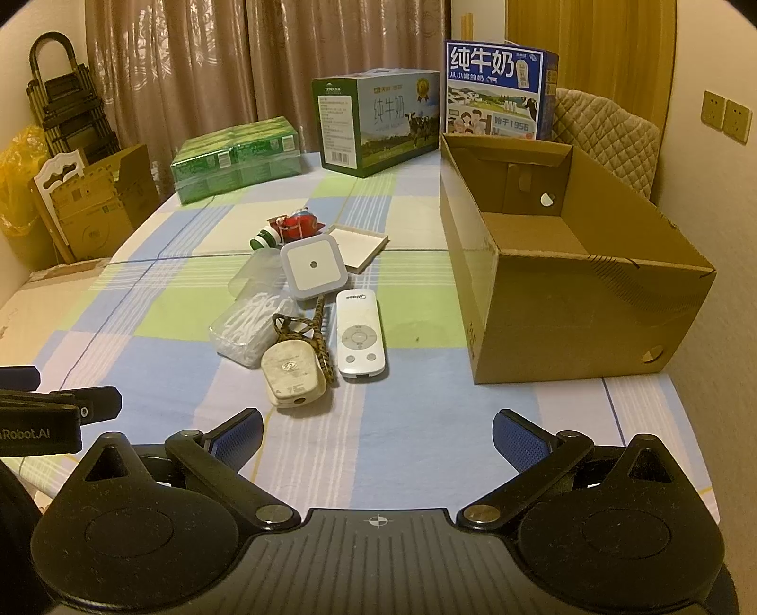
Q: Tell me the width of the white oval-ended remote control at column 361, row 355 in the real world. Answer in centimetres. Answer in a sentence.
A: Measured across, the white oval-ended remote control at column 361, row 355 comes to 4.0 cm.
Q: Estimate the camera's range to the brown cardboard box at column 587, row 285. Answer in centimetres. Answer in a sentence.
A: The camera sees the brown cardboard box at column 587, row 285 at a depth of 21.3 cm.
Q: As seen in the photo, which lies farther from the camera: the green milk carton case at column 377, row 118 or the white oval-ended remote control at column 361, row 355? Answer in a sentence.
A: As for the green milk carton case at column 377, row 118 and the white oval-ended remote control at column 361, row 355, the farther away is the green milk carton case.
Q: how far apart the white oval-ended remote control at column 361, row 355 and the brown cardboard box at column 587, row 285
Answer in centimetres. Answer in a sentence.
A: A straight line from the white oval-ended remote control at column 361, row 355 to the brown cardboard box at column 587, row 285 would be 19.0 cm long.
